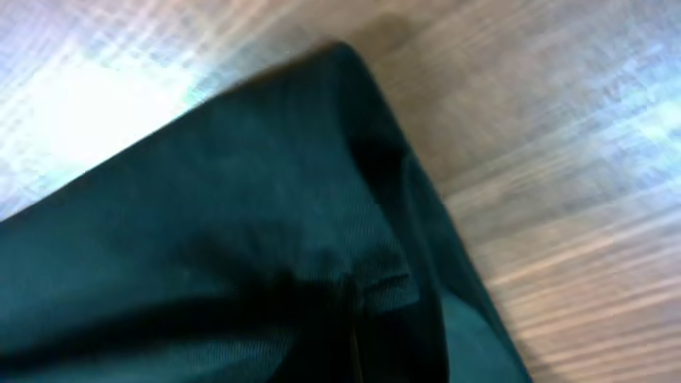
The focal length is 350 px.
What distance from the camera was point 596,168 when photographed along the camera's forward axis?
0.342 feet

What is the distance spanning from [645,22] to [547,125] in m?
0.03

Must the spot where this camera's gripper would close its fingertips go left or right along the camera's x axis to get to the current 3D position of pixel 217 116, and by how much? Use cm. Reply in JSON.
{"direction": "left", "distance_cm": 3.7}

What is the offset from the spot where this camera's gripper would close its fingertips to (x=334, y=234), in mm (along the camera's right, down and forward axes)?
(-1, -20, 22)

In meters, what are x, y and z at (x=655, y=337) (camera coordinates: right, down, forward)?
(0.124, 0.057, 0.133)

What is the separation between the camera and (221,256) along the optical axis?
131 millimetres

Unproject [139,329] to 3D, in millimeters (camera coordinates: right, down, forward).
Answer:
(-87, 61, 151)

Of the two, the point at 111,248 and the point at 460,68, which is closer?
the point at 460,68

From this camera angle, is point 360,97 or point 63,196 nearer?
point 360,97

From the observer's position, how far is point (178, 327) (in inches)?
5.82

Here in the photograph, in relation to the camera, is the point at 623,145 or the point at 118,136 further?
the point at 118,136

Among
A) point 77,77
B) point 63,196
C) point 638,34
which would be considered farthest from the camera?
point 63,196

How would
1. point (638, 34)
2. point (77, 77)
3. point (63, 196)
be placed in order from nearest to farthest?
point (638, 34), point (77, 77), point (63, 196)

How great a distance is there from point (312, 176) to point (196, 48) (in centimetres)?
5.2

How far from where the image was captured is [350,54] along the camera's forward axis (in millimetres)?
97

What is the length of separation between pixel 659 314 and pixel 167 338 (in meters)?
0.20

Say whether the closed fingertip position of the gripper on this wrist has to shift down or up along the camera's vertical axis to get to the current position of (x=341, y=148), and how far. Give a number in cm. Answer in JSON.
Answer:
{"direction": "up", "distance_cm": 4.8}

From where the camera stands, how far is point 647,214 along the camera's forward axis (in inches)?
4.30

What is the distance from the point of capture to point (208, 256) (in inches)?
5.19

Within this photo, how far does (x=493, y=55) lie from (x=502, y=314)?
0.330 feet

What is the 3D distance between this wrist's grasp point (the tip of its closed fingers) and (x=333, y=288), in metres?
0.03

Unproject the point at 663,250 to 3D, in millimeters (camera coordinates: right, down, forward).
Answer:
(109, 20, 115)

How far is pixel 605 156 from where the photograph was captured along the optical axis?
0.10 meters

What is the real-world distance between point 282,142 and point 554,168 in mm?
85

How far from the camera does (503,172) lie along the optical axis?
0.11 m

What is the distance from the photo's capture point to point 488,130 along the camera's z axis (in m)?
0.10

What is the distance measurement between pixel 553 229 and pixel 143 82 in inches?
5.70
